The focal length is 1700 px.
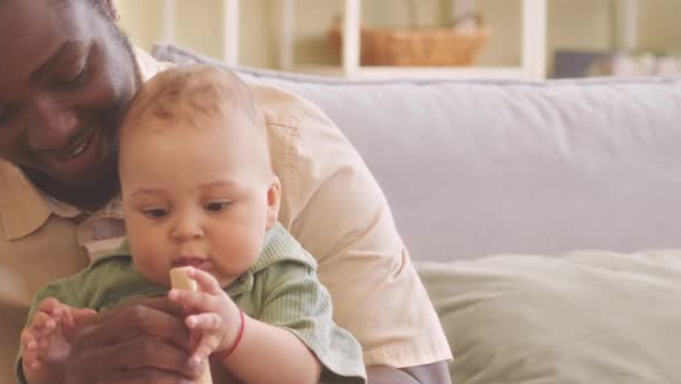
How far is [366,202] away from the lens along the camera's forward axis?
1444mm

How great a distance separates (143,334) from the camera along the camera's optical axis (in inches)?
44.7

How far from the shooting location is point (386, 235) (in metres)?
1.43

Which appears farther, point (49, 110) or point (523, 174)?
point (523, 174)

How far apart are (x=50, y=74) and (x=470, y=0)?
354 cm

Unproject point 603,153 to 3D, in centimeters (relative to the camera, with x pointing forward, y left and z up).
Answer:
(221, -34, 5)

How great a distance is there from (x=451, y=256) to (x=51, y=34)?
0.93 meters

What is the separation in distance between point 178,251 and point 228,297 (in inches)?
2.7

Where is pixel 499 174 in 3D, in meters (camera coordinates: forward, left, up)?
(2.15, -0.20, 0.02)

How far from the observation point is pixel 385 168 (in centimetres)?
207

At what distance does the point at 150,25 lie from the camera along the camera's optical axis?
448 centimetres

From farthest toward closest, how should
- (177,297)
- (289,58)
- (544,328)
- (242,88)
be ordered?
(289,58)
(544,328)
(242,88)
(177,297)

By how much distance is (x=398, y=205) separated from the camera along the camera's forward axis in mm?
2074

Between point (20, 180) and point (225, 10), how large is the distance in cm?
286

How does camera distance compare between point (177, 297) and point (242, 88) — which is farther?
point (242, 88)

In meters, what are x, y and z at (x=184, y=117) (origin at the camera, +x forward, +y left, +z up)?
(1.27, 0.12, 0.06)

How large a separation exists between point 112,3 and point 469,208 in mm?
786

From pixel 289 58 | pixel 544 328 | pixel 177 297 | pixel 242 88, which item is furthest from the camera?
pixel 289 58

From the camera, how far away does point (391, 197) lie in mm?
2068

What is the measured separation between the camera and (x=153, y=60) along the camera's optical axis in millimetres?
1552

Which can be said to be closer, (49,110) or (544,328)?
(49,110)

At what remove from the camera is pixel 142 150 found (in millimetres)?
1262

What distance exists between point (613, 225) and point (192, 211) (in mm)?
1032
